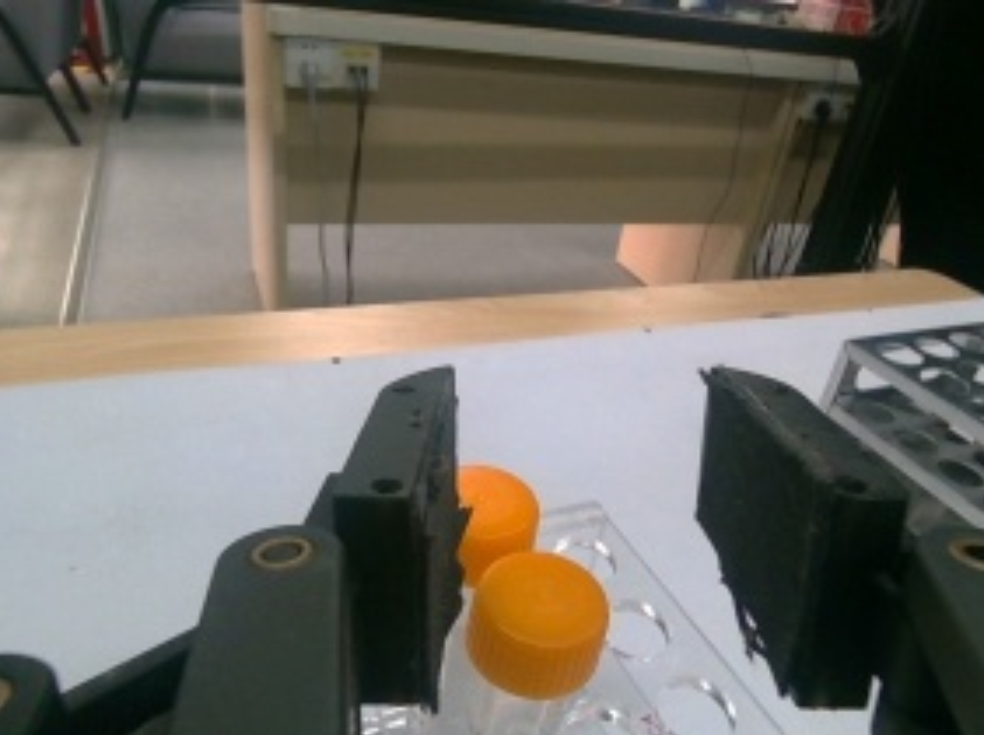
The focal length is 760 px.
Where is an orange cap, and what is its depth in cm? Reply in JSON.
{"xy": [537, 614], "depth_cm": 11.2}
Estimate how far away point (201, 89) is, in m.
3.849
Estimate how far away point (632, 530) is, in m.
0.320
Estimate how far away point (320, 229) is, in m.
1.561
